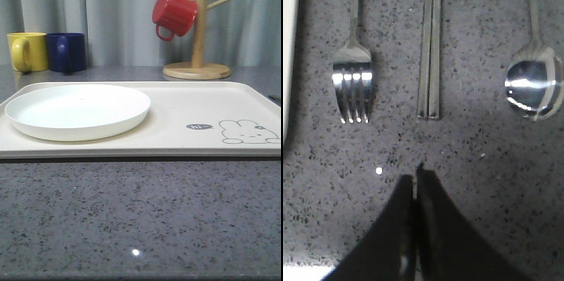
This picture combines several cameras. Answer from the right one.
The chopsticks near 432,33 lies roughly 15.1 cm from the fingertips.
The spoon near 535,82 is located 14.6 cm from the end effector's fingertips.
Depth-wise, along the approach, the fork near 354,78 lies in front of the fingers by 11.9 cm.
The sideways and vertical offset from the gripper's axis to the fork near 354,78 is 3.9 cm left and 0.3 cm up.
